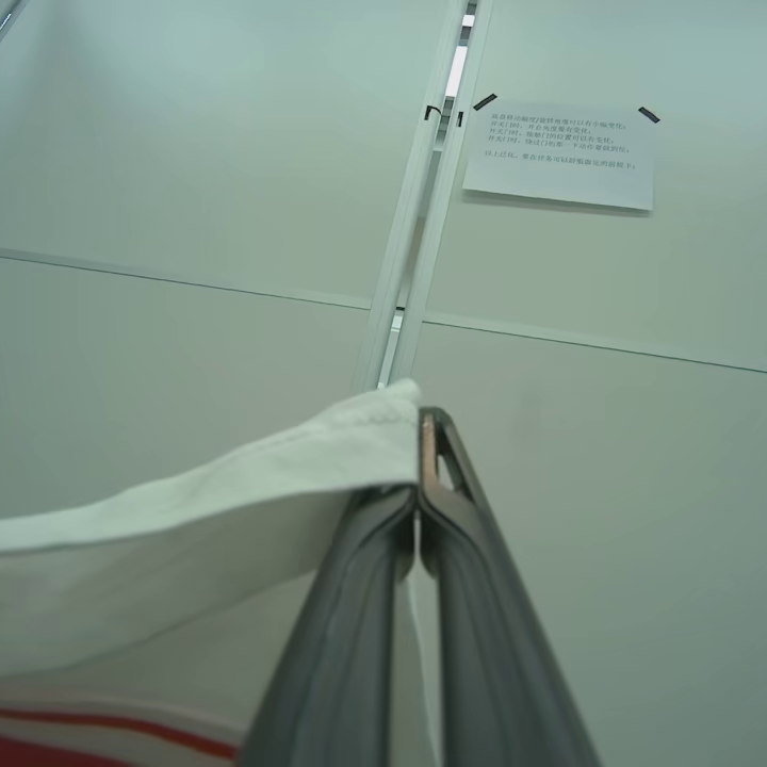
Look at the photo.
The taped paper notice lies at roughly 87.5 cm from the camera.
Measured end to end, the taped paper notice is approximately 30.6 cm.
